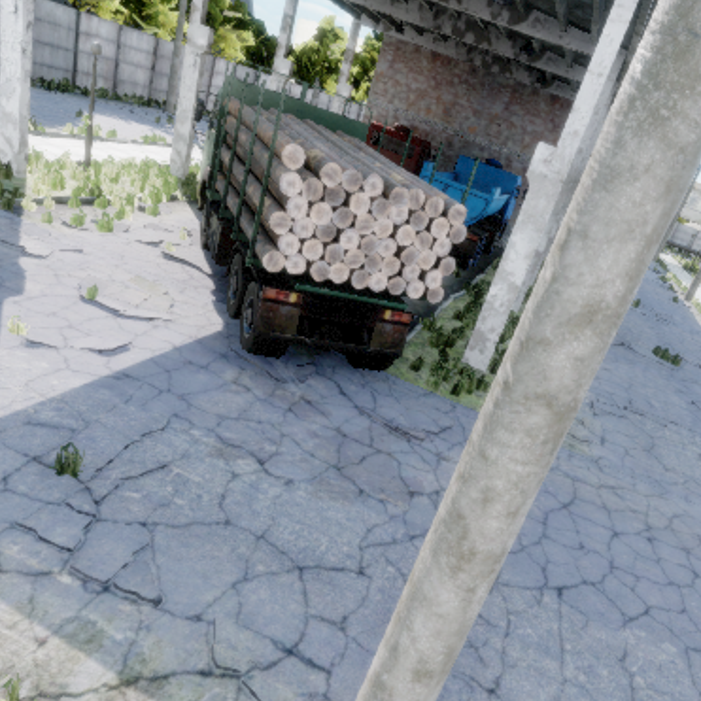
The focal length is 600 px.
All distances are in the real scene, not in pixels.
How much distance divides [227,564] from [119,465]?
1895mm

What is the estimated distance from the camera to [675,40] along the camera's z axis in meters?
2.05

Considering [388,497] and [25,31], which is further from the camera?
[25,31]

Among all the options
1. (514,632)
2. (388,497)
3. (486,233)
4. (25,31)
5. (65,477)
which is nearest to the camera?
(514,632)

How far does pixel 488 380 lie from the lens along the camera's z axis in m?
13.3

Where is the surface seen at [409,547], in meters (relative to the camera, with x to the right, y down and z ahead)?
(0.73, 2.43, 7.14)

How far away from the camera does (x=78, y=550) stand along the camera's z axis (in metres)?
5.86

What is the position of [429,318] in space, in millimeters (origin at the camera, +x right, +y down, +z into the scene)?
(2154, -764, 15993)

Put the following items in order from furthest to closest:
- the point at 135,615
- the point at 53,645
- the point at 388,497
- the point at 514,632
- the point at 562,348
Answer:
1. the point at 388,497
2. the point at 514,632
3. the point at 135,615
4. the point at 53,645
5. the point at 562,348

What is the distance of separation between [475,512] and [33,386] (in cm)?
728

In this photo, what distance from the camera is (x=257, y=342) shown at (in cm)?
1054

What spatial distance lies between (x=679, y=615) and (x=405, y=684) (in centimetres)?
606

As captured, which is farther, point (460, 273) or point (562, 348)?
point (460, 273)

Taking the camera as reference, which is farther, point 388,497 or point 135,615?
point 388,497

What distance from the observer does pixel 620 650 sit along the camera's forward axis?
6322 mm

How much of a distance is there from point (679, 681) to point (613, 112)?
660 centimetres

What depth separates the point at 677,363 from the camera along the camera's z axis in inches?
793

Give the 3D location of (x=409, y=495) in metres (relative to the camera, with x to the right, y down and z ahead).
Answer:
(0.83, 2.05, 8.18)

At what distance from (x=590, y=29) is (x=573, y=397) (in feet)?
60.3

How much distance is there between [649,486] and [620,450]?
130 centimetres

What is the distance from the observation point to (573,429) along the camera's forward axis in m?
11.9

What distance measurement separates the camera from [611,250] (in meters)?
2.24

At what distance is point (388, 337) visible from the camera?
36.7ft
